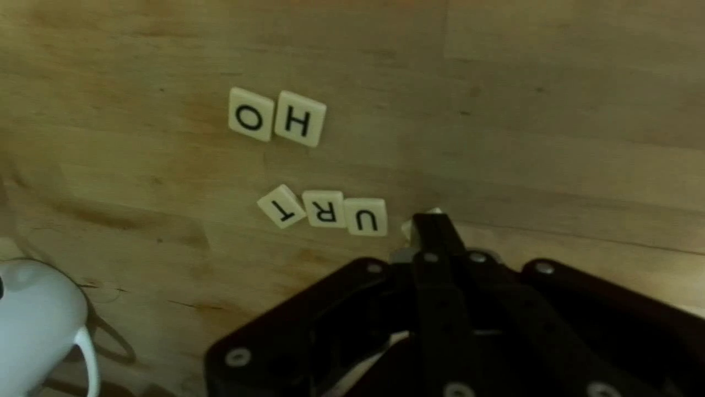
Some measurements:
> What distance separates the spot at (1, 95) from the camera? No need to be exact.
about 20 cm
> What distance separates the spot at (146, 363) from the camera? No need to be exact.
about 34 cm
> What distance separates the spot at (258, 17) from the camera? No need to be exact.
about 14 cm
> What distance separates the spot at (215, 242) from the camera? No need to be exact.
about 22 cm
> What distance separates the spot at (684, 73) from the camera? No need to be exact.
about 12 cm
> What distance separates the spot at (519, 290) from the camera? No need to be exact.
about 10 cm
